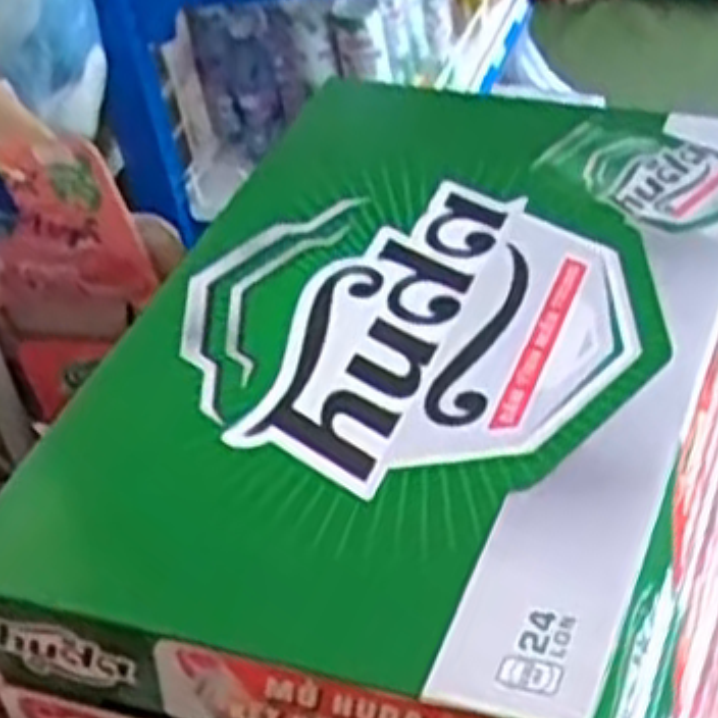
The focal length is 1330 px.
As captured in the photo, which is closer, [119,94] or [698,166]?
[698,166]

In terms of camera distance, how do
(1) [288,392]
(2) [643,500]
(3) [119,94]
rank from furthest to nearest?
1. (3) [119,94]
2. (1) [288,392]
3. (2) [643,500]

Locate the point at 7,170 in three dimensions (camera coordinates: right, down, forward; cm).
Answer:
(-17.0, -9.1, 67.8)

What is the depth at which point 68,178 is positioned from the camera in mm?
668

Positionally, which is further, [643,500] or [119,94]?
[119,94]

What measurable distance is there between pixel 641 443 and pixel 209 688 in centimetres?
19.9

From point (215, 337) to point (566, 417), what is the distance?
0.557 ft

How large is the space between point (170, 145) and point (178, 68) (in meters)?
0.126

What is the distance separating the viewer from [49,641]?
53.2cm

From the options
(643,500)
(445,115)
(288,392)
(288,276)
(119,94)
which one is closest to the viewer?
(643,500)

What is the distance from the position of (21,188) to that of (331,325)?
17.8 cm

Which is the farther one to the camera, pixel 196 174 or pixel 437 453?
pixel 196 174

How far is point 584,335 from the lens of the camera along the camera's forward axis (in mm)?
598

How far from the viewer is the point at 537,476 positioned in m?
0.541

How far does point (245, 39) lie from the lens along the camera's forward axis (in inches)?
59.72

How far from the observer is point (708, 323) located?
59.9cm

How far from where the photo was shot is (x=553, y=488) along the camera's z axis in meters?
0.532

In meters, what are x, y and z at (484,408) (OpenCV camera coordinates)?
(0.054, 0.022, 0.575)

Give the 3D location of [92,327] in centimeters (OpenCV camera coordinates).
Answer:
(-14.5, -1.6, 75.3)

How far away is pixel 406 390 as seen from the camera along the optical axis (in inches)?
22.98

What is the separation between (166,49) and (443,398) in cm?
104.6

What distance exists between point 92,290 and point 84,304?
15mm

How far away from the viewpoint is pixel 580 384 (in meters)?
0.577
